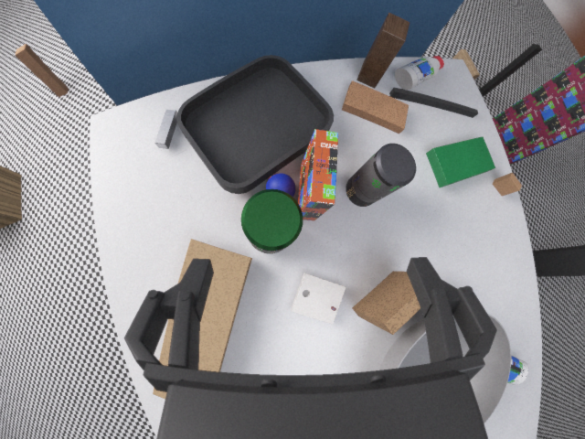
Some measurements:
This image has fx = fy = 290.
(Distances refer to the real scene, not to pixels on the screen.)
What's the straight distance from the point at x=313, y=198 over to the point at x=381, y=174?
0.08 meters.

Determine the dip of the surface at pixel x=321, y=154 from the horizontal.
0 degrees.

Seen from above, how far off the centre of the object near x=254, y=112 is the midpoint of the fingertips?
0.22 meters.

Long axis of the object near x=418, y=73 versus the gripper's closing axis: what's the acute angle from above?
35 degrees.

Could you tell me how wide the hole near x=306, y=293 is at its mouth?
0.01 meters.

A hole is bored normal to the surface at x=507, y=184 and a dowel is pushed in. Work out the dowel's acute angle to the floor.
0 degrees.

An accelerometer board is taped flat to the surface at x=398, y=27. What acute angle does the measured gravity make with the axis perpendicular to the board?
0 degrees.

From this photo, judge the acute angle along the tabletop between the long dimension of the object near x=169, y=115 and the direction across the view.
81 degrees.

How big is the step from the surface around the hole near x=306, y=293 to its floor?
0.01 meters.

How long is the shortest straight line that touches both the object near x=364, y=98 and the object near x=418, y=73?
0.04 meters.

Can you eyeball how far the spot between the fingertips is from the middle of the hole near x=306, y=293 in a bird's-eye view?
0.06 meters.

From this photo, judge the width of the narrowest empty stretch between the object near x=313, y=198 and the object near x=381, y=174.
0.04 meters.

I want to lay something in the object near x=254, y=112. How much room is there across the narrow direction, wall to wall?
0.16 meters.

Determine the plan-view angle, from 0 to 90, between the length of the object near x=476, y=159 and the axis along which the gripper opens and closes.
18 degrees.

